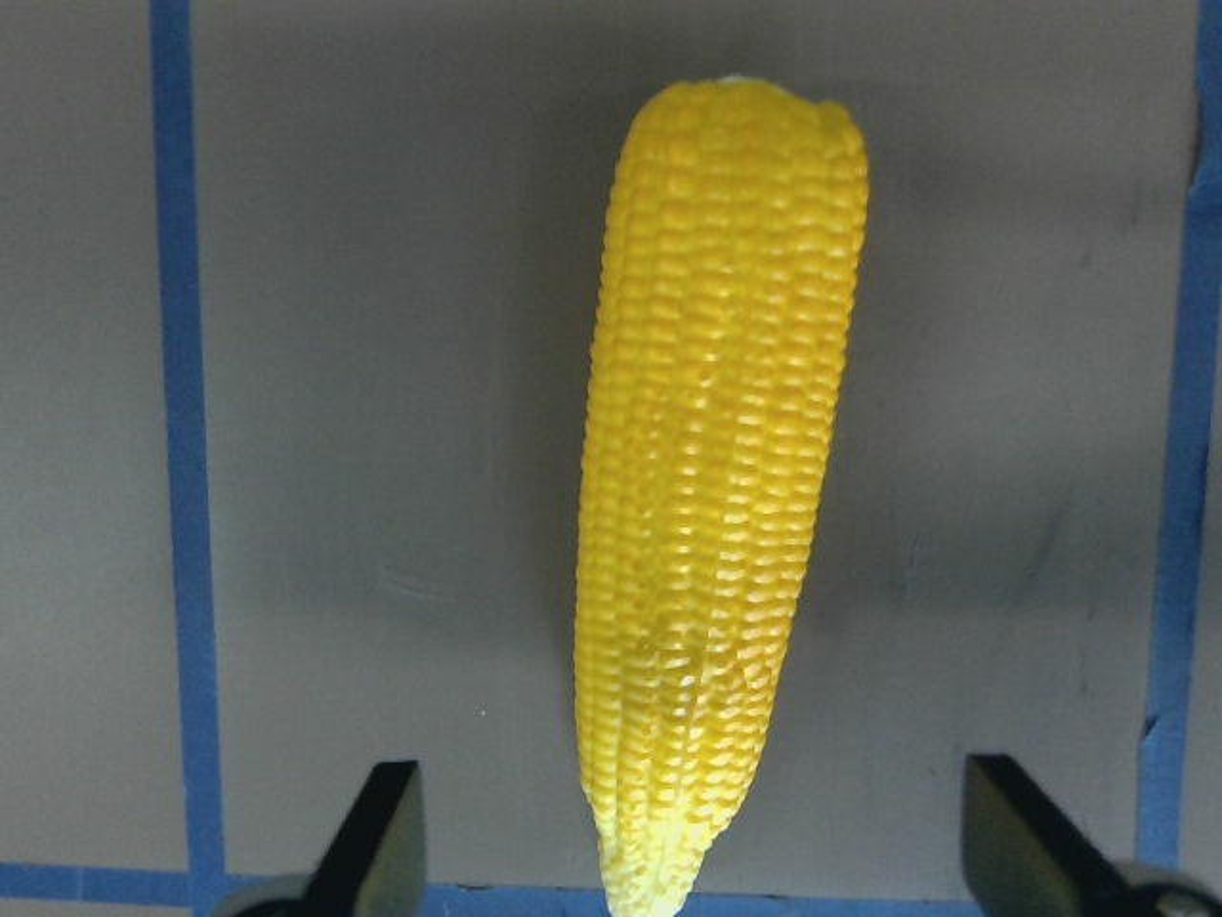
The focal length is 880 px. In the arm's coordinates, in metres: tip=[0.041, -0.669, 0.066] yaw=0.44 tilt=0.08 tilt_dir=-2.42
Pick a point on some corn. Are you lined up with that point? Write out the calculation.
Corn: pixel (736, 218)
Spot straight below the gripper: (684, 741)
Gap right in the image ≈ 0.009 m
Gap up in the image ≈ 0.101 m
Image right, in the arm's axes = (cos(yaw), sin(yaw)) = (cos(0.44), sin(0.44)) = (0.905, 0.426)
Image up, in the arm's axes = (-sin(yaw), cos(yaw)) = (-0.426, 0.905)
Move = gap right × image right + gap up × image up = 0.009 × (0.905, 0.426) + 0.101 × (-0.426, 0.905) = (-0.035, 0.095) m
Target = tip + move = (0.041, -0.669) + (-0.035, 0.095) = (0.006, -0.574) m
Distance to move = √((-0.035)² + 0.095²) = 0.101 m
Lined up (within 0.02 m)? 0.101 ≥ 0.02, so no
